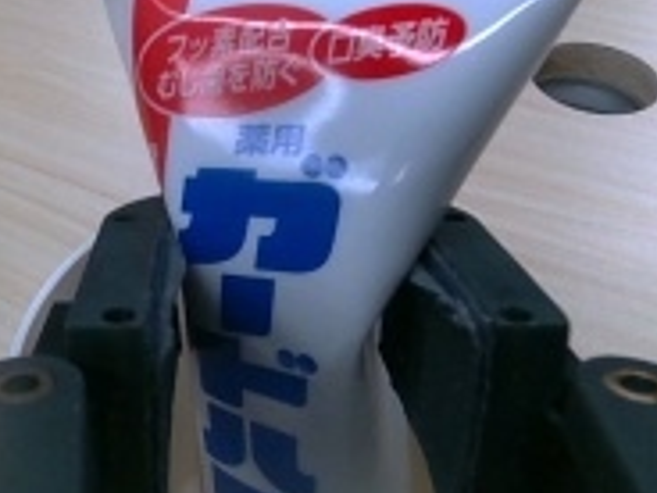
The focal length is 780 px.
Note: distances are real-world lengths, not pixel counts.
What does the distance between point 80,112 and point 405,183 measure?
0.247 metres

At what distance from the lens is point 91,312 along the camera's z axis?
7.3 centimetres

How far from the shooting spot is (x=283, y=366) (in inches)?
3.58

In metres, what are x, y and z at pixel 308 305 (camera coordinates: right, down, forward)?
(-0.002, 0.007, 0.088)

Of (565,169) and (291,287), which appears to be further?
(565,169)

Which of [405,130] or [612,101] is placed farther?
[612,101]

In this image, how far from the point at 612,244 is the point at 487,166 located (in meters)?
0.050

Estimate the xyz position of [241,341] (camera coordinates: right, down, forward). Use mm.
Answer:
(-10, 11, 91)

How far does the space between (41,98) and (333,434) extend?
0.258m

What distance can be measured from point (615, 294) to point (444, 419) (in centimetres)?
18.2

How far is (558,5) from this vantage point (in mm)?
81

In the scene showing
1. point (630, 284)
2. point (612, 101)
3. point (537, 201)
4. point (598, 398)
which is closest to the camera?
point (598, 398)

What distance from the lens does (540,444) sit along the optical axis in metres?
0.081

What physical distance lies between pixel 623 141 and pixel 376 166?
0.792 ft

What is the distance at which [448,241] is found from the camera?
3.71 inches

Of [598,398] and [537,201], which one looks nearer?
[598,398]

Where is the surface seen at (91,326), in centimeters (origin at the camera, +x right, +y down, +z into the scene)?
(-2.2, 0.8, 7.1)

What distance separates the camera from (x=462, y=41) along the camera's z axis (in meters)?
0.081

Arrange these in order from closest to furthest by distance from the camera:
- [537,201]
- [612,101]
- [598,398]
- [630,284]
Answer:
[598,398] → [630,284] → [537,201] → [612,101]

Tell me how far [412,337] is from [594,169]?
220 mm

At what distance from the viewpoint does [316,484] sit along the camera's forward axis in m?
0.096

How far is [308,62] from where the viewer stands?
81 mm

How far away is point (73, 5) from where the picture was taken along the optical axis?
356mm
